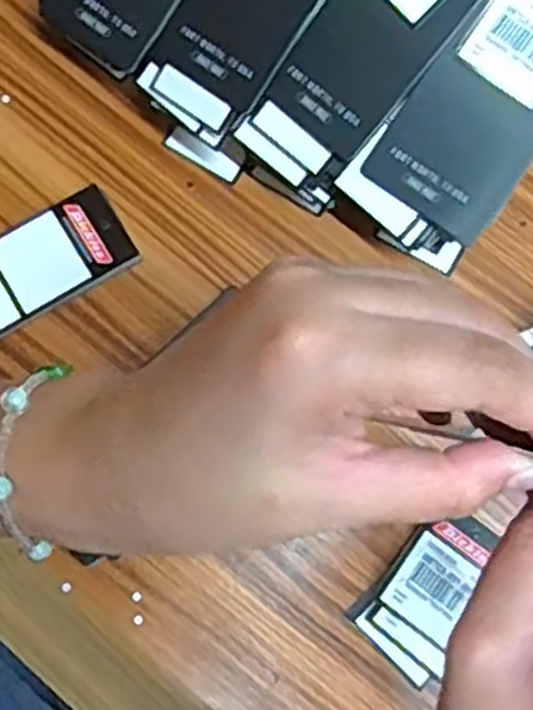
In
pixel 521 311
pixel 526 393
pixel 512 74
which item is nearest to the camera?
pixel 526 393

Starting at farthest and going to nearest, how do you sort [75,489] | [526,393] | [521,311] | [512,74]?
[521,311], [512,74], [75,489], [526,393]

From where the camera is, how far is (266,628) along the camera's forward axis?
346mm

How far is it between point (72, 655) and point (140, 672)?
2.7cm

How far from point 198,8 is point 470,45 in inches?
4.32

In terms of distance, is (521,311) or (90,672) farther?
(521,311)

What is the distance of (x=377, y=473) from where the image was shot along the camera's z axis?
8.16 inches

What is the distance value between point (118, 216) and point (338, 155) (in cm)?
9.9

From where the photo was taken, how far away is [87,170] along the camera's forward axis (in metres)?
0.375

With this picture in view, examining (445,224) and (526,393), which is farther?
(445,224)

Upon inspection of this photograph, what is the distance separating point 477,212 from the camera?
1.137 ft

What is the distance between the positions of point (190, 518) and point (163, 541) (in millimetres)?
12

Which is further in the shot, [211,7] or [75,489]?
[211,7]

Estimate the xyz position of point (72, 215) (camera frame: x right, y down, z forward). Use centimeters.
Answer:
(-8.2, -5.9, 36.1)

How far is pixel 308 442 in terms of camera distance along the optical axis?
0.198 metres

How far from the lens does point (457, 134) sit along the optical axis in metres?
0.338

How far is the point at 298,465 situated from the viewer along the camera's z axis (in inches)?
7.97

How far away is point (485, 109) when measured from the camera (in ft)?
1.097

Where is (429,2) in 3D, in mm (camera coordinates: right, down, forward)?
(63, -136, 331)

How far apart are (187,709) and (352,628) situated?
71 mm

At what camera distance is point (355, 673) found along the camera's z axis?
0.343m

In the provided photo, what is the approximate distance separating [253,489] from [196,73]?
0.209m

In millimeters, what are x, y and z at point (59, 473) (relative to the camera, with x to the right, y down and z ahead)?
(-54, 31, 225)
